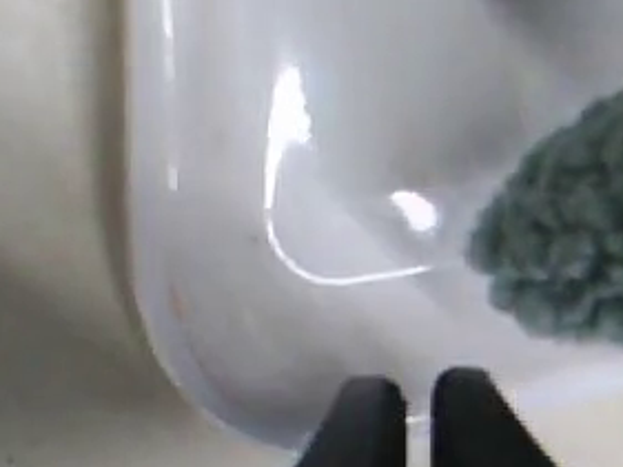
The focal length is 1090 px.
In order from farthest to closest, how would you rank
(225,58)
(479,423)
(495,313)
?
1. (495,313)
2. (225,58)
3. (479,423)

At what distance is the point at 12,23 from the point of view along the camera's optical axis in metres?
0.116

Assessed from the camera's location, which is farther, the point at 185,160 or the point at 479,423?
the point at 185,160

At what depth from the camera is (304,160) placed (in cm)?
13.7

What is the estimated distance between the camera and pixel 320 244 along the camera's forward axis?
0.141 metres

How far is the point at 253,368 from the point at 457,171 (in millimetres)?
38

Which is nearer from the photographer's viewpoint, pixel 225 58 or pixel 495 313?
pixel 225 58

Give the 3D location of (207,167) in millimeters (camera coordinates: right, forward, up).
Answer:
(-12, 131, 8)

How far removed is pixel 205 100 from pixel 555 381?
7.4 centimetres

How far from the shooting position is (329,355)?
14.7 centimetres

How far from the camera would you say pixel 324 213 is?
140mm

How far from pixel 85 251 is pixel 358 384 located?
3.6 cm

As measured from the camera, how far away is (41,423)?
0.431 feet

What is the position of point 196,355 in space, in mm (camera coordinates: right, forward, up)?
(-14, 138, -15)

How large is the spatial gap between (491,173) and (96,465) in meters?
0.064

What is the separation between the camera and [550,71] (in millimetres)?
150

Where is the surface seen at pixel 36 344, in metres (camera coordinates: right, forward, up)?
(-0.031, 0.128, -0.013)

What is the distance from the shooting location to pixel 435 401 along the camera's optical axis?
0.108 metres

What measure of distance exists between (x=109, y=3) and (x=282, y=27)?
2.1 cm

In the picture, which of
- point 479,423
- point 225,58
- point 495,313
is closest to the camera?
point 479,423

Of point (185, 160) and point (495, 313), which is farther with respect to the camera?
point (495, 313)

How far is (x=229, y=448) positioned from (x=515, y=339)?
45 millimetres

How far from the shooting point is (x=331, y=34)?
0.132 m
